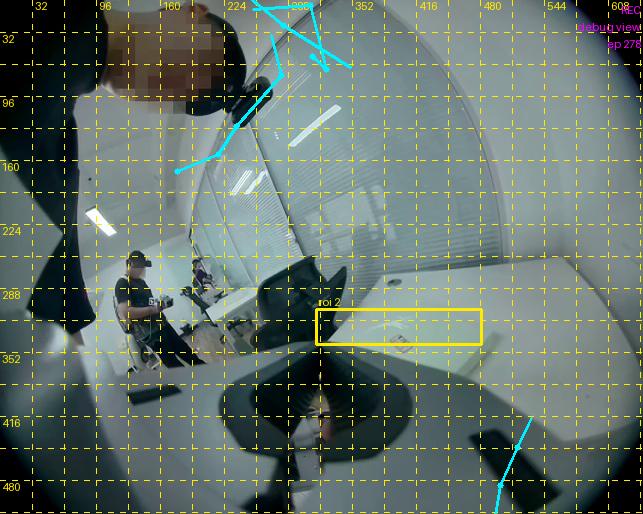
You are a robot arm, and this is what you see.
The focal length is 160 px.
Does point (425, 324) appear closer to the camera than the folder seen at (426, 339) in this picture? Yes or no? no
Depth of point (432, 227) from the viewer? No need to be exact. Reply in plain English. 57 centimetres.
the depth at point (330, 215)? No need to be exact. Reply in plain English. Maybe 84 centimetres.
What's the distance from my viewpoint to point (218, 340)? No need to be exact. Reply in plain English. Around 238 centimetres.
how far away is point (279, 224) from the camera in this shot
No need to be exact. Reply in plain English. Maybe 111 centimetres.
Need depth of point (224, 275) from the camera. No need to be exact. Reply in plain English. I'd say 247 centimetres.
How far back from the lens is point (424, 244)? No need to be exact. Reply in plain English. Close to 61 centimetres.
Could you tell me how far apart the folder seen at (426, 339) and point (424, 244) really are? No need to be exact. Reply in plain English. It comes to 44 centimetres.
